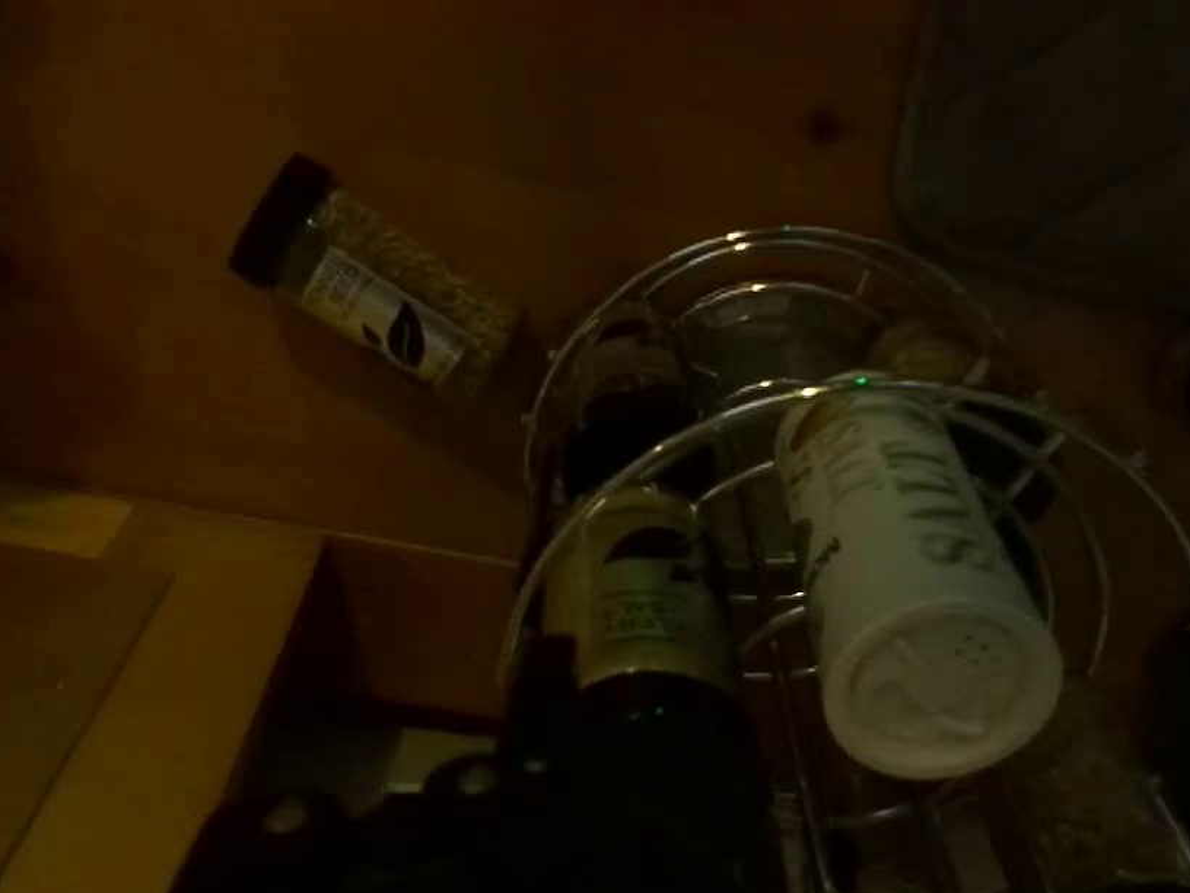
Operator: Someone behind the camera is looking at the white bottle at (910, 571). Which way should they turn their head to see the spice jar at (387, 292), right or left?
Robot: left
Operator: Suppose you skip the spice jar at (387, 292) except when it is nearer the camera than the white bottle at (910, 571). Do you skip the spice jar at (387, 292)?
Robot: yes
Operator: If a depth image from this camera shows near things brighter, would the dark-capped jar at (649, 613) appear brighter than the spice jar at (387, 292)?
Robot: yes
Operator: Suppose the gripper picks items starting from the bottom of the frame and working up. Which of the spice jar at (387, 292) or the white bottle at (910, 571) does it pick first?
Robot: the white bottle
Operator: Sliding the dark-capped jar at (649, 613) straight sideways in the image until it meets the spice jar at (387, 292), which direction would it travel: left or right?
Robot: left
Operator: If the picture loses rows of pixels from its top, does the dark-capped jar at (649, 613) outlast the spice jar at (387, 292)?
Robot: yes
